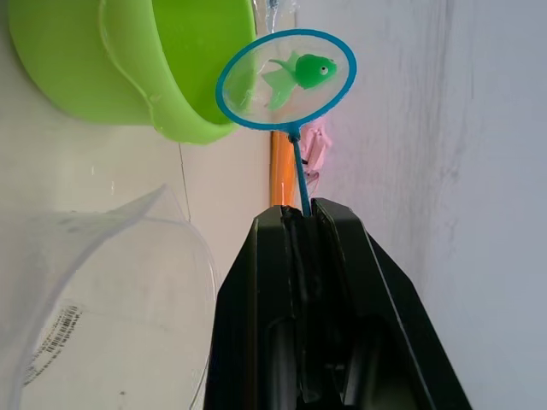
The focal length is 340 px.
Locate a green toy fish and estimate the distance from the camera (centimeters).
Answer:
(295, 72), 17.6 cm
